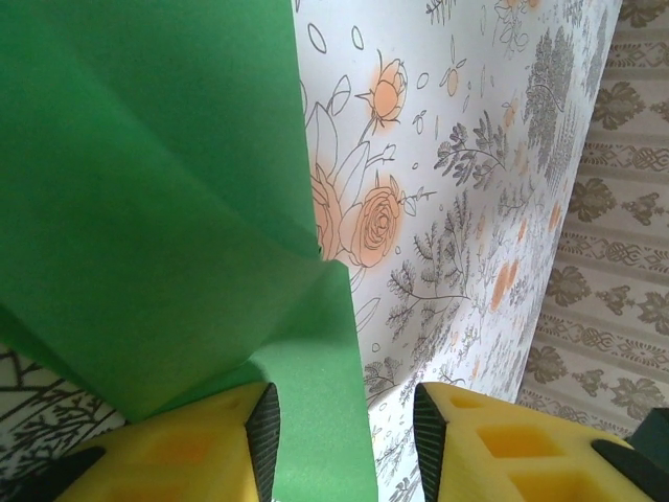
- fingertip-to-green paper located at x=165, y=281 distance (centimetres): 5.0
